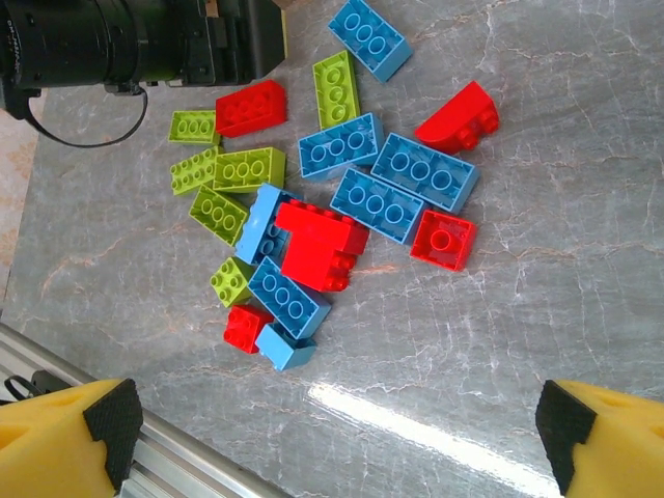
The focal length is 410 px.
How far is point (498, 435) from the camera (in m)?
0.248
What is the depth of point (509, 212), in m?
0.258
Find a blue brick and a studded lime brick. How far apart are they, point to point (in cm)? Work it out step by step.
Blue brick: pixel (371, 40), depth ≈ 29.4 cm
Studded lime brick: pixel (337, 99), depth ≈ 32.3 cm
Offset across the image ≈ 4.1 cm
Depth offset = 32.3 - 29.4 = 2.9 cm
Distance = √(offset across the image² + depth offset²) = √(4.1² + 2.9²) = 5.0 cm
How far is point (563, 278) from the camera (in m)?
0.239
